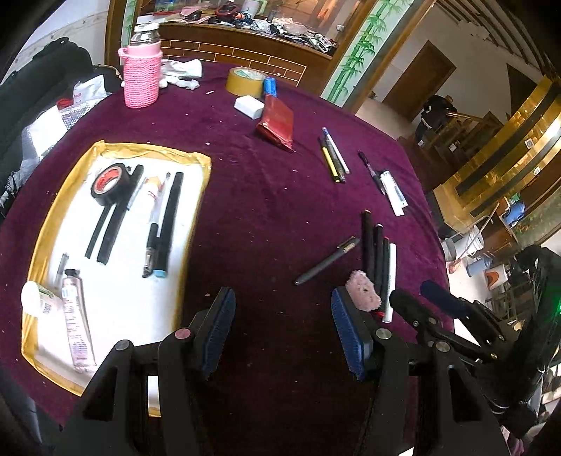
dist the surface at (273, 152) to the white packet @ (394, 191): 29.5 cm
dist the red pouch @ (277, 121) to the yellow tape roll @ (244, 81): 17.3 cm
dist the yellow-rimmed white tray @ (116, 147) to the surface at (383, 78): 496.2 cm
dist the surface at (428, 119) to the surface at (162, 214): 329.2 cm
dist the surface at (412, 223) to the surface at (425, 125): 293.2 cm
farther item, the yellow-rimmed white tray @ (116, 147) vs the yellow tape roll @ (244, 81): the yellow tape roll
